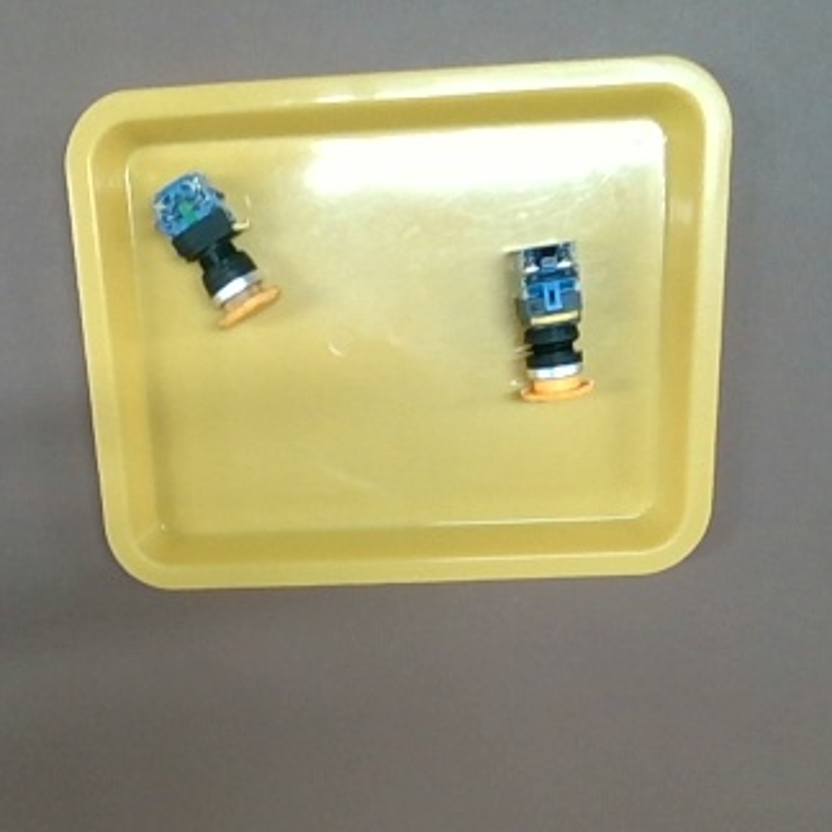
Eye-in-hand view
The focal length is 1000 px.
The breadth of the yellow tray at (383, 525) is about 0.332 m.
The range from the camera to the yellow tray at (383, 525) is 0.574 m.
